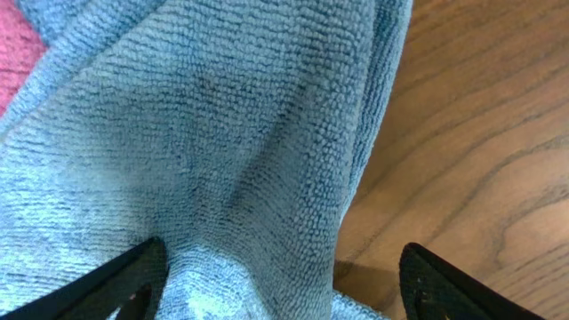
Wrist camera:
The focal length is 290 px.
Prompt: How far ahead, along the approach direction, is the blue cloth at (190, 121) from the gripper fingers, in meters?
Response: 0.010m or so.

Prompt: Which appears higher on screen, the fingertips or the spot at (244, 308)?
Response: The fingertips are higher in the picture.

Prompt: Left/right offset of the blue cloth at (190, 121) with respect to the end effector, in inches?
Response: About 1.0in left, I think.

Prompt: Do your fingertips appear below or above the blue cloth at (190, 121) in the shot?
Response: In the shot, the fingertips are below the blue cloth at (190, 121).

